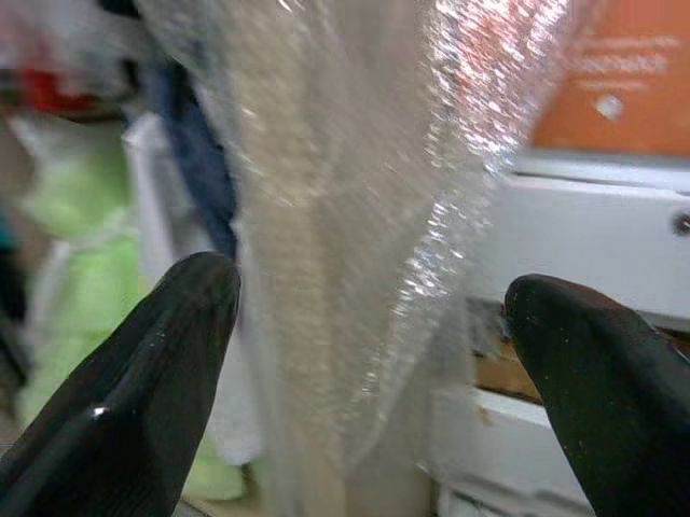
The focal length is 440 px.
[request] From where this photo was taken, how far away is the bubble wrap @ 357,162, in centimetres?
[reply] 25
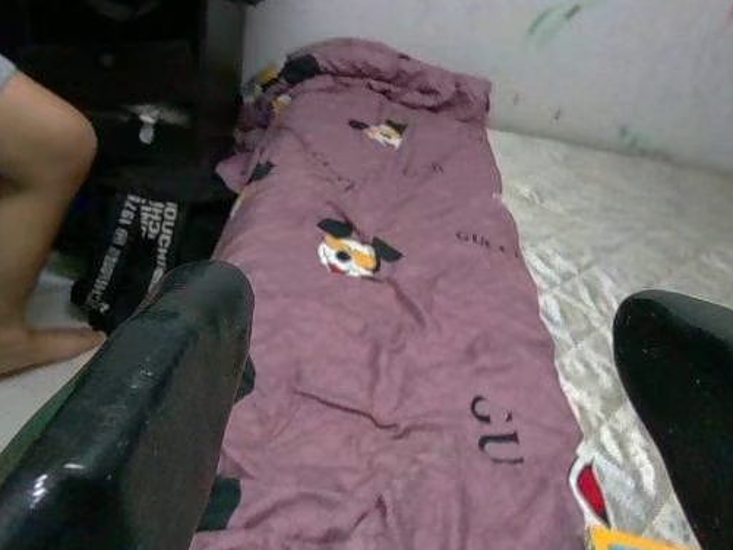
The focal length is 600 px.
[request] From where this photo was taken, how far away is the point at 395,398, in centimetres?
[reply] 59
